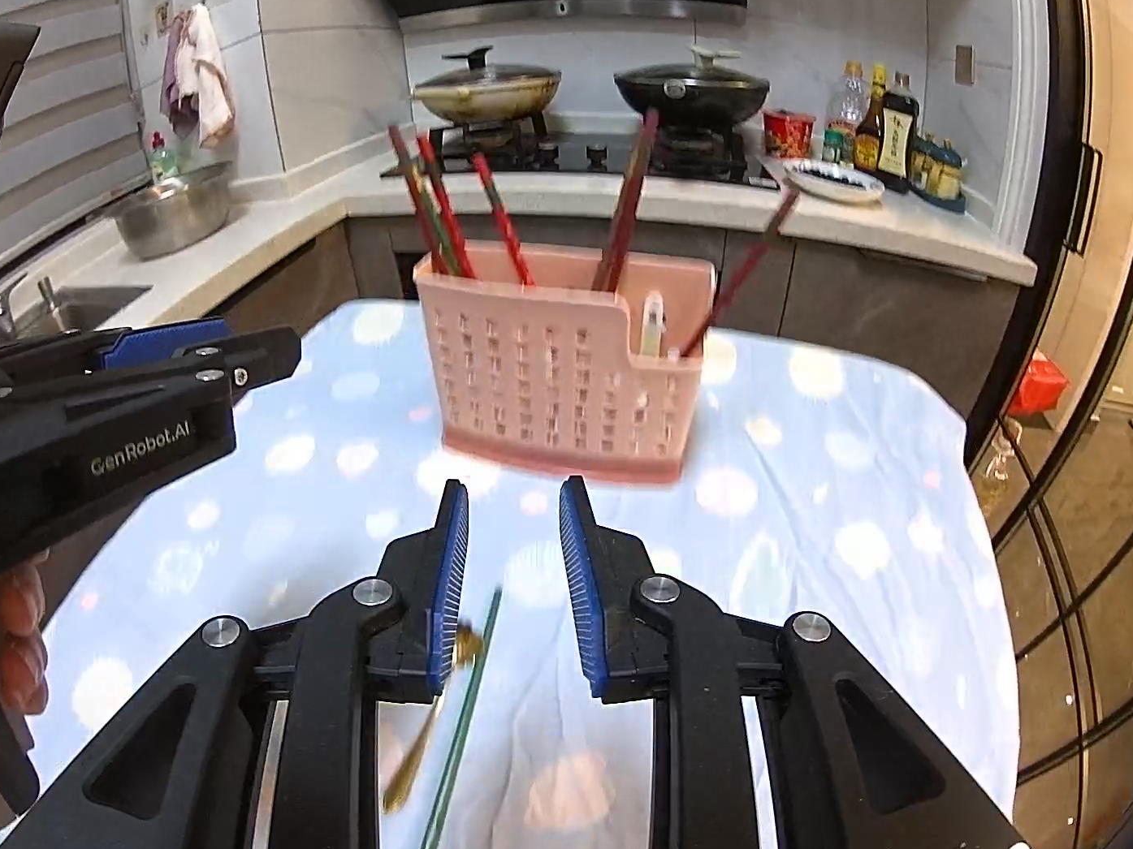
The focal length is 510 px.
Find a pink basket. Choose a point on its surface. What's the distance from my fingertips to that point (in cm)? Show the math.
Where the fingertips would meet: at (516, 510), depth ≈ 12.9 cm
Pink basket: at (542, 385), depth ≈ 32.0 cm
Ahead = object depth − fingertip depth = 32.0 − 12.9 = 19.1 cm
Right of the fingertips ≈ 1.8 cm
Down from the fingertips ≈ -2.8 cm
Straight-line distance = √(ahead² + right² + down²) = √(19.1² + 1.8² + (-2.8)²) = 19.4 cm
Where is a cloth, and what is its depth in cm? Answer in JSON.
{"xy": [823, 491], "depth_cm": 31.9}
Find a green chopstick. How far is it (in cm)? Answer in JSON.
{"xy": [443, 799], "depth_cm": 18.0}
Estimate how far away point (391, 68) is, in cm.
115.9
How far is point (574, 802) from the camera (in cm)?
17.6
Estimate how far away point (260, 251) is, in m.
0.684
